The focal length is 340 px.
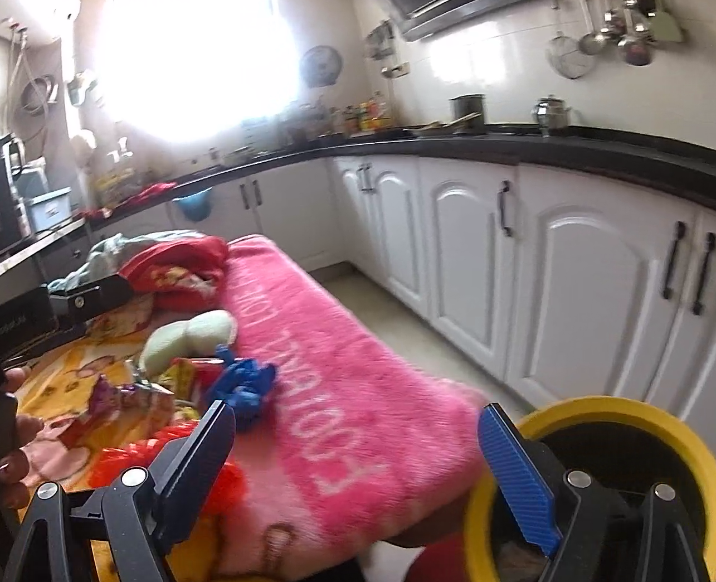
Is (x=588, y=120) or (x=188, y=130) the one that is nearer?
(x=588, y=120)

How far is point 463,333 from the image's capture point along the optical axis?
1.031m

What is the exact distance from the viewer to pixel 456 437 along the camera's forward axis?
0.240m

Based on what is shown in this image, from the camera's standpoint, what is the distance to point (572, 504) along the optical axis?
2.27 inches

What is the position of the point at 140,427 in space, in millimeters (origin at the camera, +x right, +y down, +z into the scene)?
(-228, 138, 283)

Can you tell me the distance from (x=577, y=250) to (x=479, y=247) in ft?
1.007

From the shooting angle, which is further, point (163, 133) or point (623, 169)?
point (163, 133)

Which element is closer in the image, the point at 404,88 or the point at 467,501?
the point at 467,501

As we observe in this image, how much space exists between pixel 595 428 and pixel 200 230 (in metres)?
1.676

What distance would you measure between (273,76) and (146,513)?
7.814 ft

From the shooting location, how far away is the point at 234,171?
1523 mm

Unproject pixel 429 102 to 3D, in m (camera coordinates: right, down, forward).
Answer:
(0.380, -1.020, 1.619)

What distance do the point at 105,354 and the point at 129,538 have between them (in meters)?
0.522

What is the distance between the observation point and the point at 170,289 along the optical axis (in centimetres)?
47.1

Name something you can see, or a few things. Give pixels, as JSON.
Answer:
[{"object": "yellow-rimmed bin", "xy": [694, 452]}]

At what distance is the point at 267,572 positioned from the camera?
15.9cm

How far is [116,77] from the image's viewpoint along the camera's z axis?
1469mm

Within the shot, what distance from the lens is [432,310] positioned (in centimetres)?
117.4
